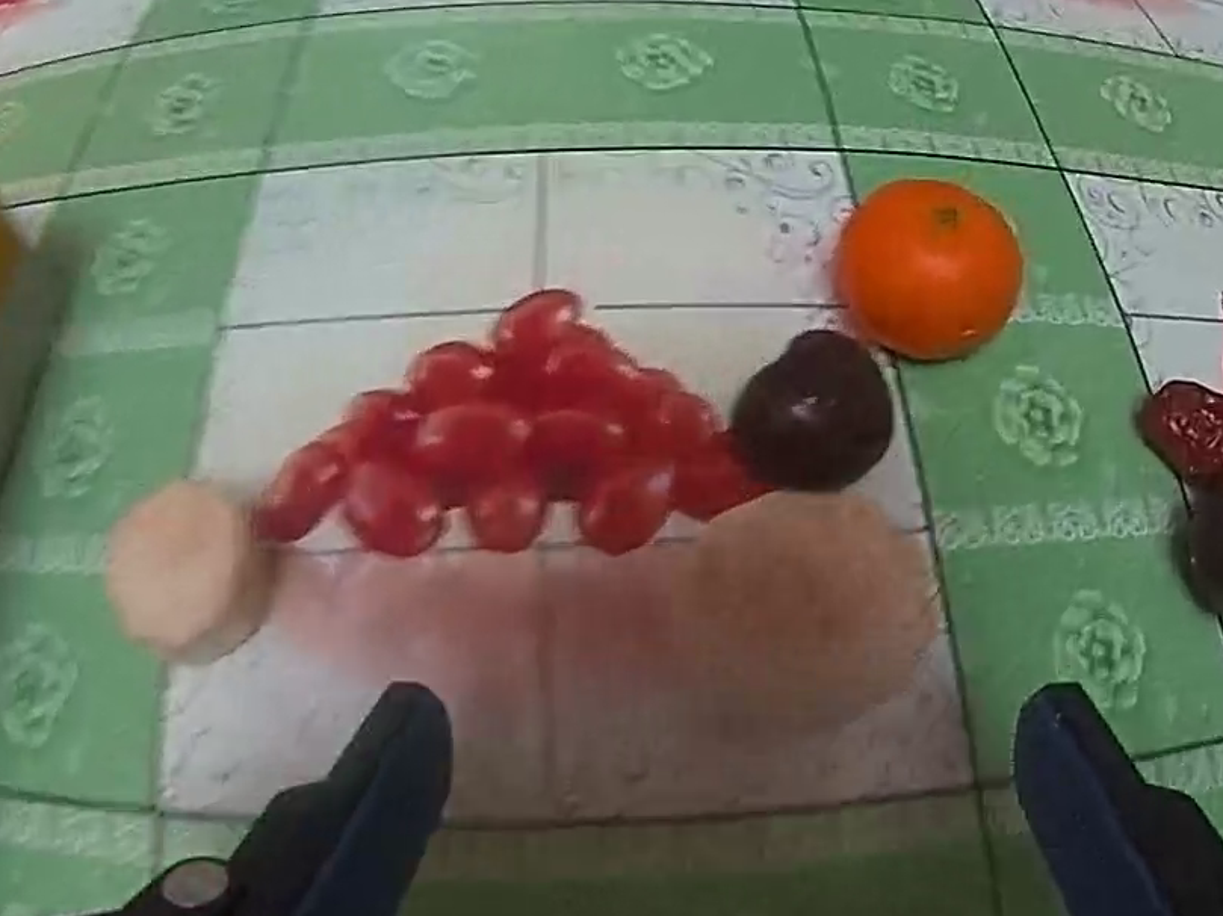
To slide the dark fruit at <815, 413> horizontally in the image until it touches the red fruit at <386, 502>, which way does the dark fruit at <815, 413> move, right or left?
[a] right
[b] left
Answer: [b] left
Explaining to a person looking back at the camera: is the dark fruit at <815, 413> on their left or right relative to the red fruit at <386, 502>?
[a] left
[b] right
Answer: [a] left
